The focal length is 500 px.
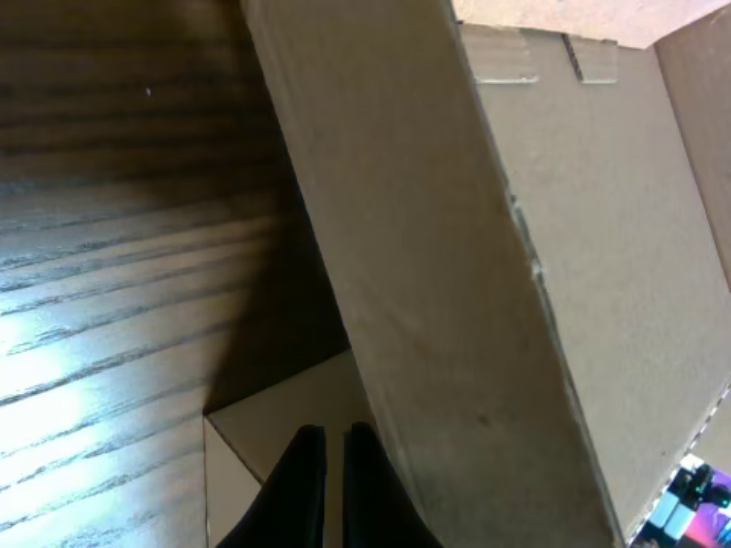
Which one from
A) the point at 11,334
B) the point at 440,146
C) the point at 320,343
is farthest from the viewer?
the point at 320,343

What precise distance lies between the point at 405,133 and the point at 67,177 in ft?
0.21

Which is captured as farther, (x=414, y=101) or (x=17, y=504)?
(x=17, y=504)

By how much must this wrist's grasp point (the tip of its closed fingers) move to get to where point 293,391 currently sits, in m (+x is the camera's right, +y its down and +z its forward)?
(-0.015, 0.003, 0.060)

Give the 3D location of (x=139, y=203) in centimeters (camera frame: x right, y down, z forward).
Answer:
(-4.8, -1.5, 10.2)

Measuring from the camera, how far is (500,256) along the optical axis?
0.07 m

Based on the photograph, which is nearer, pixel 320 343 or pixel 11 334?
pixel 11 334

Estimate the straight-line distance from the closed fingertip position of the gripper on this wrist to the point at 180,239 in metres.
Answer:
0.06

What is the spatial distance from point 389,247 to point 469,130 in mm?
21

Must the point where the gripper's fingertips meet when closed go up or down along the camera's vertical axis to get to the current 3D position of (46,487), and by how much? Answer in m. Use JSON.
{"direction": "down", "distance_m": 0.018}

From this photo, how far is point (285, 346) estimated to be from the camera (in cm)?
15.7

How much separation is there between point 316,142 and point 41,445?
0.09 m

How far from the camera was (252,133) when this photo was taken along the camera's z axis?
0.12 meters

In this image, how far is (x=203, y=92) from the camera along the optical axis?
0.335ft

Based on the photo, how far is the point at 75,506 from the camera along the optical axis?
12.3 centimetres

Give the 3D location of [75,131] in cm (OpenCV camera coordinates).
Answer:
(-5.4, -2.6, 8.7)

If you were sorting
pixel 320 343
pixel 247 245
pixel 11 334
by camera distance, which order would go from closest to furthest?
pixel 11 334 < pixel 247 245 < pixel 320 343

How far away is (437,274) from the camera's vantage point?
0.248 feet

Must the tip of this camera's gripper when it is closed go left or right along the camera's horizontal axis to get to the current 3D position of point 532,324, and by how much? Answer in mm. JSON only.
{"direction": "right", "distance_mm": 31}

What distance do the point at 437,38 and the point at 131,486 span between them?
136mm

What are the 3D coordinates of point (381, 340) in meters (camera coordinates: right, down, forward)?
(0.003, 0.011, 0.084)

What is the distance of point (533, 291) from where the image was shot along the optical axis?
0.07 meters

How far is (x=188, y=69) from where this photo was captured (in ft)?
0.32

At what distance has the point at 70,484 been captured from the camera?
11.9 cm

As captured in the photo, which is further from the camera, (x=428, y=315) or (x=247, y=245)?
(x=247, y=245)

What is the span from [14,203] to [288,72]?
0.06 meters

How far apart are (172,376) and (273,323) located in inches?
1.31
